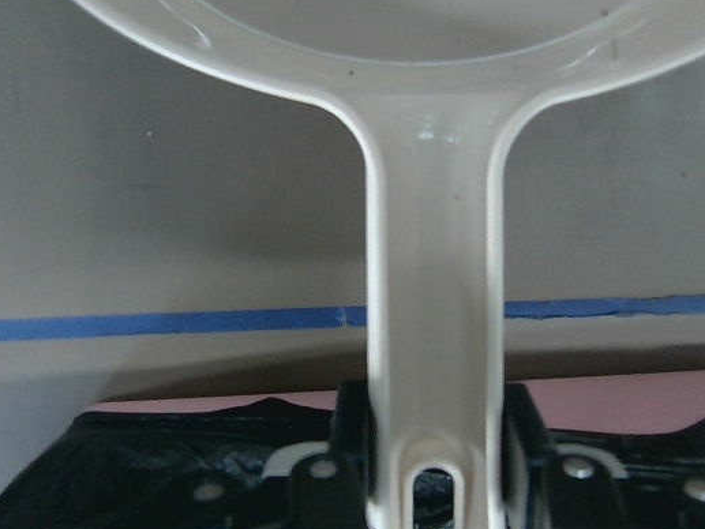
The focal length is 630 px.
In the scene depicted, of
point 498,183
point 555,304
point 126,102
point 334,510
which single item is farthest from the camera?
point 555,304

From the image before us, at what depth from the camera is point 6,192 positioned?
242 millimetres

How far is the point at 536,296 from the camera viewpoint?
0.835ft

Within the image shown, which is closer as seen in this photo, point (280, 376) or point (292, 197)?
point (292, 197)

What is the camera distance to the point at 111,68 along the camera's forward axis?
23.0 centimetres

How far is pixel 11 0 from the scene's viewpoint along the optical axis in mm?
224

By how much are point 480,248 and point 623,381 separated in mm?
161

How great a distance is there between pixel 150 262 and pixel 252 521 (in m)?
0.166

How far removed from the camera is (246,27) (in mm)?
171

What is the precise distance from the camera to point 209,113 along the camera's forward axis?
0.235 m

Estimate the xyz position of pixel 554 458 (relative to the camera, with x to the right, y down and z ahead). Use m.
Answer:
(0.036, 0.035, 0.111)

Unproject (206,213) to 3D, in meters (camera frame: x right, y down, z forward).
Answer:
(-0.055, -0.019, 0.245)

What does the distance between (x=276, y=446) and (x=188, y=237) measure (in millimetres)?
87

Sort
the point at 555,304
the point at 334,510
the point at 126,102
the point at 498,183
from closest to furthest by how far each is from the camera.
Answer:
the point at 334,510
the point at 498,183
the point at 126,102
the point at 555,304

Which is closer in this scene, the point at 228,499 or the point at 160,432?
the point at 228,499

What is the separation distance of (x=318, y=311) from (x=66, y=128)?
0.376 feet

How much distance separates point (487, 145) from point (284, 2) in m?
0.081

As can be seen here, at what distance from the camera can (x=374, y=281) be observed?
0.466ft

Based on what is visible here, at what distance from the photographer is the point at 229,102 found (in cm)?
23.4

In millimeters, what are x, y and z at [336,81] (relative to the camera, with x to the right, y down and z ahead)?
(-4, -42, 146)

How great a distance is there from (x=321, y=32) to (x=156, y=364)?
0.152 metres

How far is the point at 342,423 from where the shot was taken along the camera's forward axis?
132 millimetres

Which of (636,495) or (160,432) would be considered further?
(160,432)
